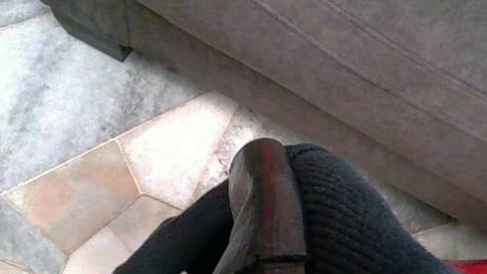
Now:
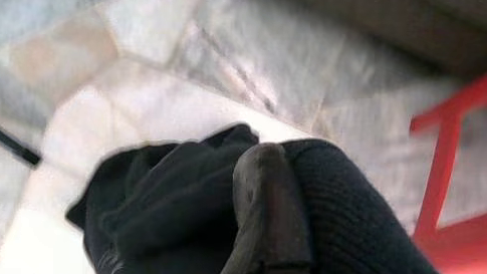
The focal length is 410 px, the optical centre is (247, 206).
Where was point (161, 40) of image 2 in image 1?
[182, 178]
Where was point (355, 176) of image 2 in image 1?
on the gripper
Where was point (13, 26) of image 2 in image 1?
[29, 161]
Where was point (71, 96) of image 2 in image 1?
[87, 241]
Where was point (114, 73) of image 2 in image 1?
[134, 215]
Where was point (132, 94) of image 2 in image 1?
hidden
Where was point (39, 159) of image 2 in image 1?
out of view
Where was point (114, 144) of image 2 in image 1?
out of view
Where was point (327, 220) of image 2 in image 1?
on the gripper
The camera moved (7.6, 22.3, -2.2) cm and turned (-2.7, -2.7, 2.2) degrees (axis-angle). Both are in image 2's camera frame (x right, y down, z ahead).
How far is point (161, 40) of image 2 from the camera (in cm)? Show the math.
Match in image 1: (182, 178)
Lens distortion: small
With the camera's turn undone = (182, 178) rotated by (2.7, 2.7, -2.2) degrees = (200, 161)
Disparity in y = 161 - 40 = 121 px
Pixels from centre = 161 - 206 = -45 px
Depth = (focal length × move down - pixels from centre × move ahead) / disparity = (410 × 22.3 - (-45) × (-2.2)) / 121 = (9143 - 99) / 121 = 9044 / 121 = 74.7 cm
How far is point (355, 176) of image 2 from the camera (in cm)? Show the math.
Match in image 1: it moves with the camera, so can't triangulate
Depth ≈ 8.2 cm
